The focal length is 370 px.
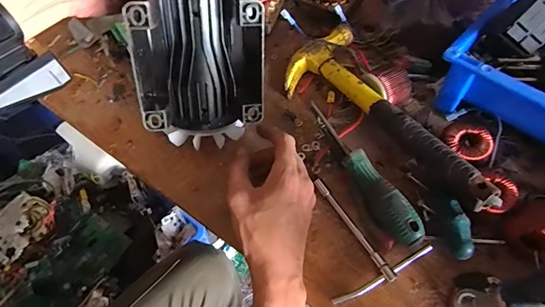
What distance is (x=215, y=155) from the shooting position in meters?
0.445

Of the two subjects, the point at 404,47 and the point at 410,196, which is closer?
the point at 410,196

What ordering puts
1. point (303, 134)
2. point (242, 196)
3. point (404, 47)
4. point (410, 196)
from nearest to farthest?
point (242, 196)
point (410, 196)
point (303, 134)
point (404, 47)

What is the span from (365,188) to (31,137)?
44.28 inches

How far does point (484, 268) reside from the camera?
356 mm

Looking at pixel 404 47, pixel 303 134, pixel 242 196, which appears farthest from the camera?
pixel 404 47

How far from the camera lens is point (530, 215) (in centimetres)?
34.7

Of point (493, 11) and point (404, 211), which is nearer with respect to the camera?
point (404, 211)

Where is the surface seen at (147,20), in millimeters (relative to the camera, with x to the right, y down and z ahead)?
(-108, -114, 315)

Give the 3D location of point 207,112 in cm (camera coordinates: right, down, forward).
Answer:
(-7.0, -4.4, 39.1)

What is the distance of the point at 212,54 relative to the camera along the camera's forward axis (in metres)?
0.363

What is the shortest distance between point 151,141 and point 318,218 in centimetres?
23.4

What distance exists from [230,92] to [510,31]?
0.297 metres

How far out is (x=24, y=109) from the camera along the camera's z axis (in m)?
1.084

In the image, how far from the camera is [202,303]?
0.525 meters

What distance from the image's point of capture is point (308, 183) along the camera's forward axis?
359 mm

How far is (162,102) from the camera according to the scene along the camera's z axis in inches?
14.63

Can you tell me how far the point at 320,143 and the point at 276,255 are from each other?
170 mm

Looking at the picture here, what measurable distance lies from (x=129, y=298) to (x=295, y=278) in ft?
1.008

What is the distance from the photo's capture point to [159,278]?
0.532m

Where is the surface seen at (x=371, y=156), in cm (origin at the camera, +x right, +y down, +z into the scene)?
(11.8, 0.3, 43.3)

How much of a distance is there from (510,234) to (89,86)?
549 millimetres

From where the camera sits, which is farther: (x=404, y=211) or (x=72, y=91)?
(x=72, y=91)
